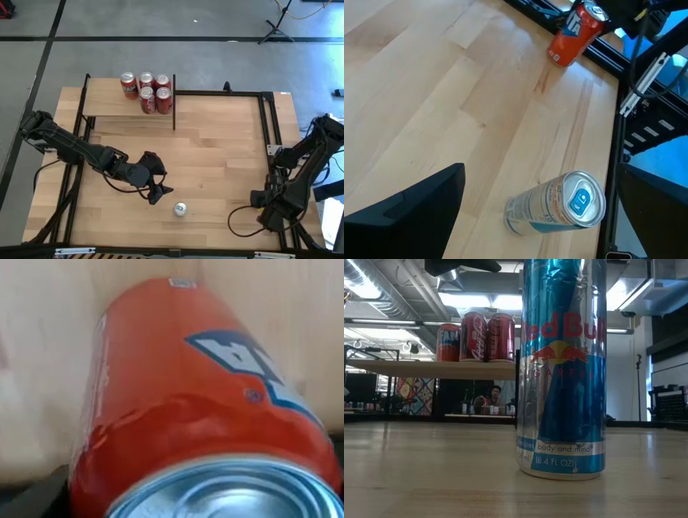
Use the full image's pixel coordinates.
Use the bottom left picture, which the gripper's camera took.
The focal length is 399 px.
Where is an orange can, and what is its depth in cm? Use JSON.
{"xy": [205, 482], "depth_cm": 7.0}
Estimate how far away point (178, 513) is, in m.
0.073
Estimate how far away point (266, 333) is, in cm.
18.8
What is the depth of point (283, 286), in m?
0.178
